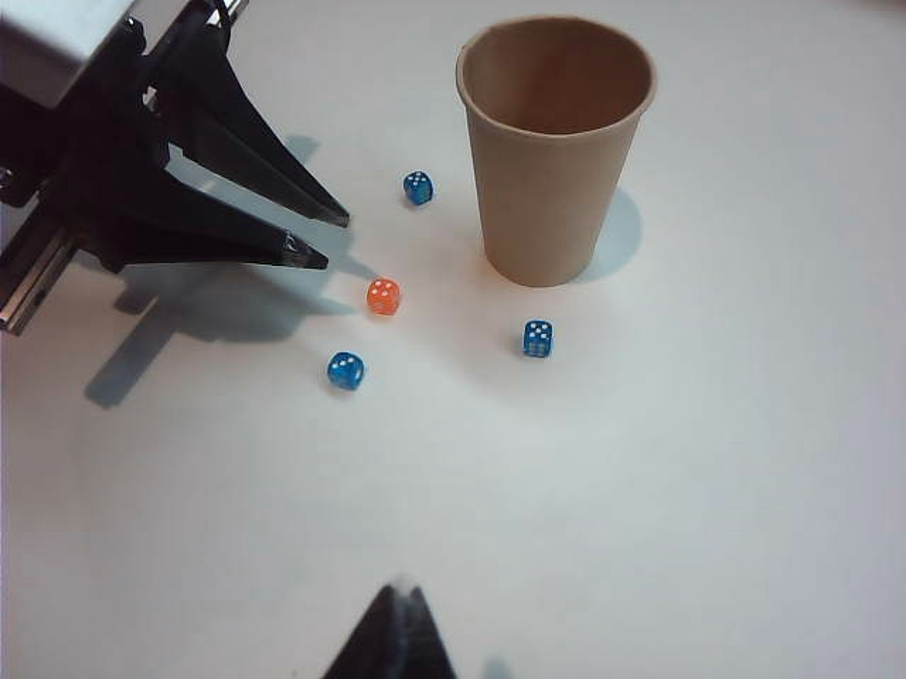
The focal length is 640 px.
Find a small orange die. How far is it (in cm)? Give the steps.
Position in the image: (382, 290)
Edges: (383, 277), (383, 314)
Apparent span = 314 - 277 = 37 px
Real span ~ 1.7 cm
Depth = focal length * real span / apparent span = 640 * 1.7 / 37 = 29.4 cm
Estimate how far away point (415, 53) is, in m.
0.412
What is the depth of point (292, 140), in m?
0.368
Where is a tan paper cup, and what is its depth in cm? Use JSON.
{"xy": [555, 88], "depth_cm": 27.6}
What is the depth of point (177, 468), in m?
0.256
